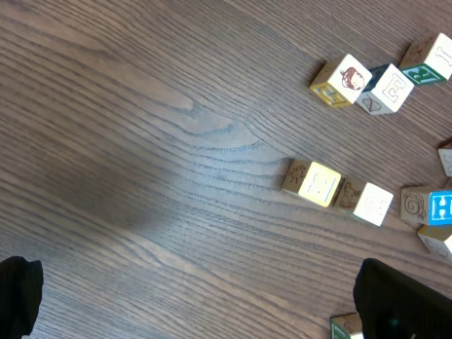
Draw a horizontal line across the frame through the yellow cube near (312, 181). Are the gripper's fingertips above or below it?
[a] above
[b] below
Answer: [b] below
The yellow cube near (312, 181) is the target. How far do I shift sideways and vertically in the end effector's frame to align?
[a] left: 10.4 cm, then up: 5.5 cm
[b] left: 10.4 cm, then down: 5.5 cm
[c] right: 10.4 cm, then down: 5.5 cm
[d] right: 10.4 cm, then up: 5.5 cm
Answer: [c] right: 10.4 cm, then down: 5.5 cm
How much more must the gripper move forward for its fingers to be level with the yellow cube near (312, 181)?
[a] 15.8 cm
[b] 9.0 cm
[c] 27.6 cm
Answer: [a] 15.8 cm
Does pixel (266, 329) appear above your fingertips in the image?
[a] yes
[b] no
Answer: [b] no
